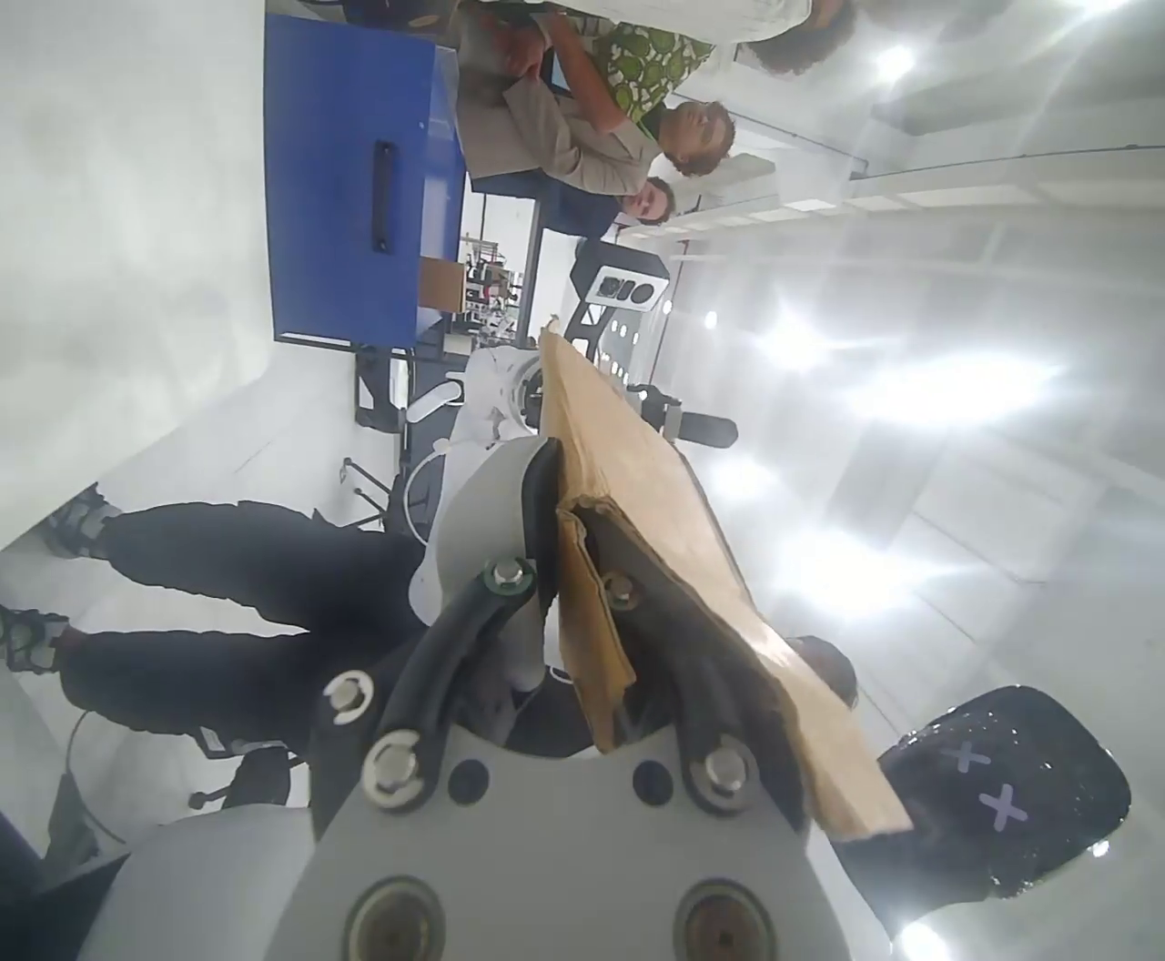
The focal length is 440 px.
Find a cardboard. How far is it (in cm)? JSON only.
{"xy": [442, 278], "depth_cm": 71.6}
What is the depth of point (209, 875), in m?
0.321
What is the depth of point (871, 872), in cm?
34.5
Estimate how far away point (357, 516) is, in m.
3.585
